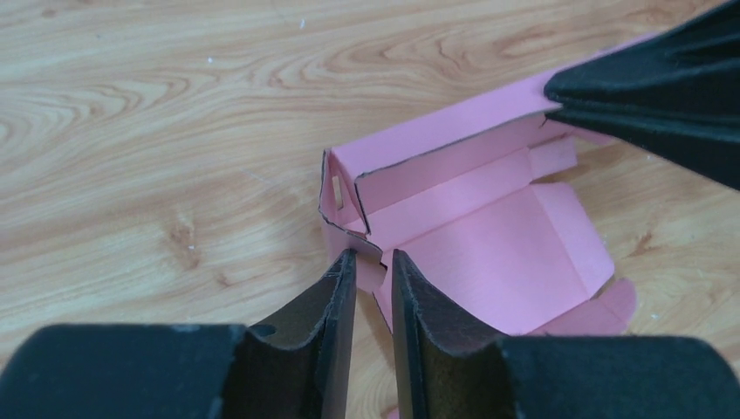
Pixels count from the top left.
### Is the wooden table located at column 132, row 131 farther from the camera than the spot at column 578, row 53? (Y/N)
N

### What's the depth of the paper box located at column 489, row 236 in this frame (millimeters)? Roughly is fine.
224 millimetres

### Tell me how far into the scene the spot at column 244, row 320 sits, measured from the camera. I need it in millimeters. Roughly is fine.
205 millimetres

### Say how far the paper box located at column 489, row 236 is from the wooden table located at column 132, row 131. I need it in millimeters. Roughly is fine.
221 millimetres

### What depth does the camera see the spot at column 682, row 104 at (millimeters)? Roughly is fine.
115 millimetres

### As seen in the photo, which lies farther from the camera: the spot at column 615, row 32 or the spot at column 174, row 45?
the spot at column 615, row 32

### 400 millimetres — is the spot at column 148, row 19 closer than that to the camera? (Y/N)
Y

